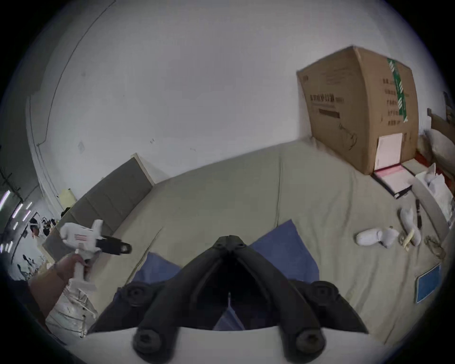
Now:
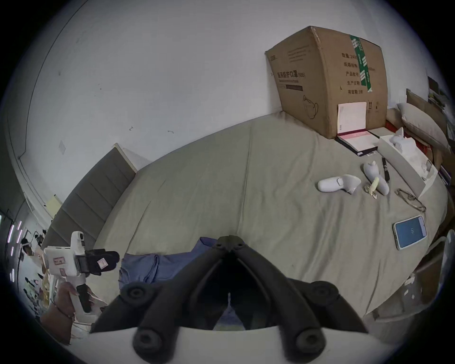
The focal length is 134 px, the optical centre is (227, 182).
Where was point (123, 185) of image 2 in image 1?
[138, 197]
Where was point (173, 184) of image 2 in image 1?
[191, 211]
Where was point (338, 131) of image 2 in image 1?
[376, 166]
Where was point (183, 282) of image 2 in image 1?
on the gripper
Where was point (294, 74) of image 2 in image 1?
[330, 98]
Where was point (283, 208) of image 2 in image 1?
[318, 264]
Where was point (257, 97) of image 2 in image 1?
[287, 120]
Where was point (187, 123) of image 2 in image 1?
[212, 142]
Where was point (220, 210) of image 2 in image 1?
hidden
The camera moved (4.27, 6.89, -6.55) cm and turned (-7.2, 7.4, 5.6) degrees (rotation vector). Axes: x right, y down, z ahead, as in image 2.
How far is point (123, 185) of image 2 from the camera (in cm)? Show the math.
Same point in image 1: (138, 197)
Lens distortion: too large to triangulate
Depth ~ 100.6 cm
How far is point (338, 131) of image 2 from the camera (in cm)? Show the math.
Same point in image 1: (376, 166)
Lens distortion: too large to triangulate
Depth ~ 44.4 cm
